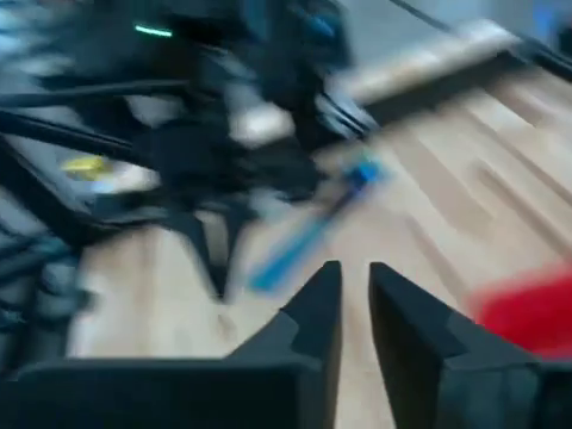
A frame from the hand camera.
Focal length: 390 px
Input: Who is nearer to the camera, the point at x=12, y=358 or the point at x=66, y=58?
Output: the point at x=66, y=58
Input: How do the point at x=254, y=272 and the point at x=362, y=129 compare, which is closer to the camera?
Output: the point at x=254, y=272
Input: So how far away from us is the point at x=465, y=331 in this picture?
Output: ~6.4 centimeters
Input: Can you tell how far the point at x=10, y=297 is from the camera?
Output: ~180.4 centimeters
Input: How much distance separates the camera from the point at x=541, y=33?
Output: ~233.8 centimeters
